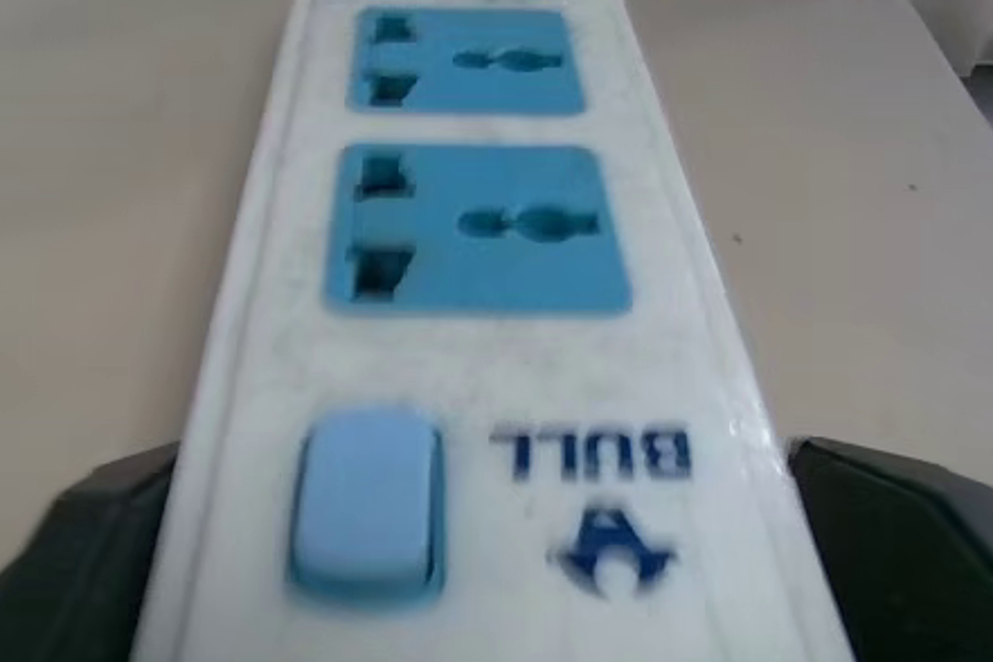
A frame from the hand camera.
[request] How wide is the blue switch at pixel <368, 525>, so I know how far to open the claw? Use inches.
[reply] 0.5 in.
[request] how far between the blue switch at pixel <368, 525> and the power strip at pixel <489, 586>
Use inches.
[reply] 0.4 in.
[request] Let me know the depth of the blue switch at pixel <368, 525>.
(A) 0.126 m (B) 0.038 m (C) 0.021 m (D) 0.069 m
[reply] (D)
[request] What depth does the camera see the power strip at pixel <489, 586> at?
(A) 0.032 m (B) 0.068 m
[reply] (B)
